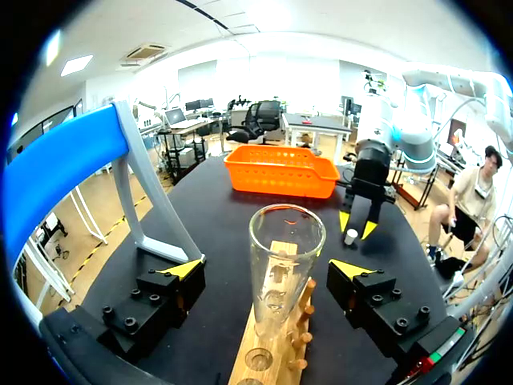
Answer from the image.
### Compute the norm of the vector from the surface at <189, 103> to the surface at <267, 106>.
~3.44 meters

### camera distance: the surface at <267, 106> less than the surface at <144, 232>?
no

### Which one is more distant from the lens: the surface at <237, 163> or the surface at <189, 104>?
the surface at <189, 104>

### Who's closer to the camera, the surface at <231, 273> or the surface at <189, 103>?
the surface at <231, 273>

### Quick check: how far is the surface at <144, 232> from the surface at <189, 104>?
~5.91 meters

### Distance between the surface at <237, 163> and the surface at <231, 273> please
~0.25 meters

